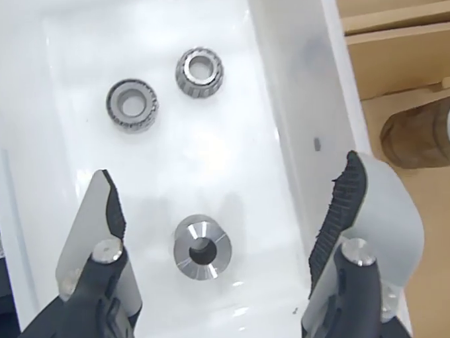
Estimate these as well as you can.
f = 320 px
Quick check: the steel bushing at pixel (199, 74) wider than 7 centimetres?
no
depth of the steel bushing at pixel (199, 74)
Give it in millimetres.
253 millimetres
